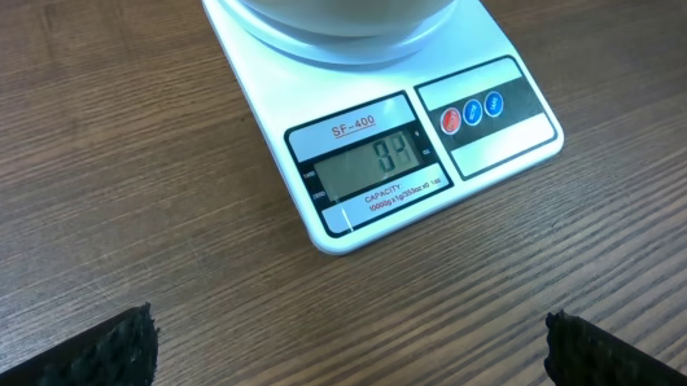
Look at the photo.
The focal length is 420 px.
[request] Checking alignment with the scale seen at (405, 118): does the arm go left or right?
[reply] right
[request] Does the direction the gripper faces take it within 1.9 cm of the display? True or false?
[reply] True
